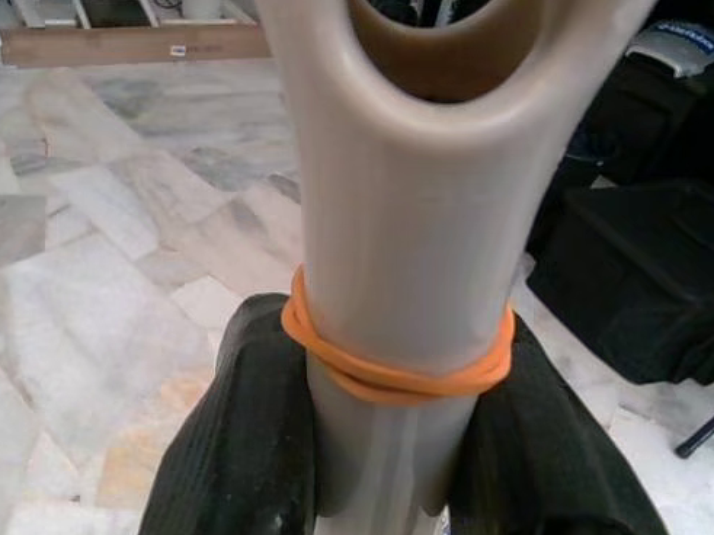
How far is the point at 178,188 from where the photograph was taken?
141.1cm

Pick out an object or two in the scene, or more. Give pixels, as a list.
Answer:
- orange rubber band [397, 365]

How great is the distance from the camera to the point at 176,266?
120.6 centimetres

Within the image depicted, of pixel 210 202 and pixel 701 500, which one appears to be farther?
pixel 210 202

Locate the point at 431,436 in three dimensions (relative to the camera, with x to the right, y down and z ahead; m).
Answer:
(0.008, 0.019, 0.068)

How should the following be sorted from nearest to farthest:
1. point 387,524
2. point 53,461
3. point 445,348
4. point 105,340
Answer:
1. point 445,348
2. point 387,524
3. point 53,461
4. point 105,340

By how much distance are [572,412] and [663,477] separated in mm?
1196

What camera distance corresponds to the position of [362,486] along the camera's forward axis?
0.243 ft

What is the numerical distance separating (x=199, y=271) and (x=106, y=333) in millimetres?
241

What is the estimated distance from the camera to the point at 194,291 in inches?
45.77

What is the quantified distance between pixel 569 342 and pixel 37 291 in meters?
1.090

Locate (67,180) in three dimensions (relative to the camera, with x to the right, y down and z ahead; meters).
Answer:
(-0.668, -0.200, 1.338)

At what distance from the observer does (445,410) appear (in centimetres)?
6.5

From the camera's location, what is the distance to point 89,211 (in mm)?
1271

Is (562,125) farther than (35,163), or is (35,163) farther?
(35,163)

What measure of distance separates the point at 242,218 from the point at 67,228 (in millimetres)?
376

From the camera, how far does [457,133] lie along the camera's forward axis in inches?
2.30

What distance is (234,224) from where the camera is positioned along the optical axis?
4.438ft
